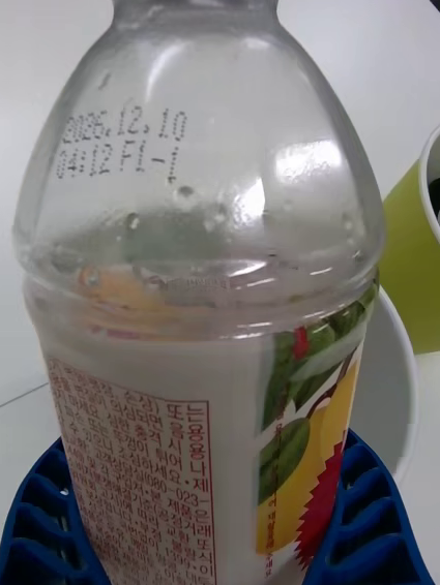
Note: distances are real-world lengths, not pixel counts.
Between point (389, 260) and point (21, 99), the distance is 502 mm.
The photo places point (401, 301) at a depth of 374 mm.
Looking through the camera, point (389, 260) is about 368 mm away.
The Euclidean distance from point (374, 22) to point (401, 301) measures 624 mm.
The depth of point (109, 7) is 619 mm.
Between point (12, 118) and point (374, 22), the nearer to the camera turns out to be point (12, 118).
